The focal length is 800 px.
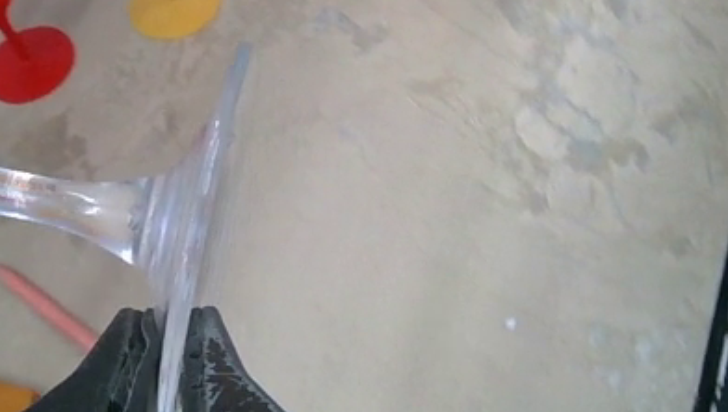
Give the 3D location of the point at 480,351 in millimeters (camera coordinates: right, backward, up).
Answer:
(62, -468, -81)

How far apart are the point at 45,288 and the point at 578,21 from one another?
1.322 ft

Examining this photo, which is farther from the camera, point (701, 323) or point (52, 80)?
point (52, 80)

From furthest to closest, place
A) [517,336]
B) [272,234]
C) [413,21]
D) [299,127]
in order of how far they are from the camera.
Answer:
[413,21] → [299,127] → [272,234] → [517,336]

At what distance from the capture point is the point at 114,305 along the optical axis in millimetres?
484

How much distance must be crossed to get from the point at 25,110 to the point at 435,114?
29.8 centimetres

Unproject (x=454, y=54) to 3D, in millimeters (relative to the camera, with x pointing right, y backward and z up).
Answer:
(59, -570, 105)

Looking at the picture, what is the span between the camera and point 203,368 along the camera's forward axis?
4.21 inches

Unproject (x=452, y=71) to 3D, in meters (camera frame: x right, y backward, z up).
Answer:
(0.057, -0.562, 0.092)

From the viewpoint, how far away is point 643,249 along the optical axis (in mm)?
495

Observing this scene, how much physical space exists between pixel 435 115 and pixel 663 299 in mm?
175

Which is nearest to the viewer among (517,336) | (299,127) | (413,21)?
(517,336)

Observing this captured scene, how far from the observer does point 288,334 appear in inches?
18.64

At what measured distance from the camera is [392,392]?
457mm

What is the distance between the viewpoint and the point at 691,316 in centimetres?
47.6

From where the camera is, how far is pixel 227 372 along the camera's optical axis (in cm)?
10.7

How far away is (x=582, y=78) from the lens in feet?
1.824

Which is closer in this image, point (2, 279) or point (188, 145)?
point (2, 279)

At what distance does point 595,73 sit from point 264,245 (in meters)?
0.246

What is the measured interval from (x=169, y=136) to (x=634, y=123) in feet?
0.990

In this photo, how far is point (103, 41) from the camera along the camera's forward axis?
590mm

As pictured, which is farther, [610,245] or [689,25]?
[689,25]

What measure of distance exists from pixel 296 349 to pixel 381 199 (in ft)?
0.366
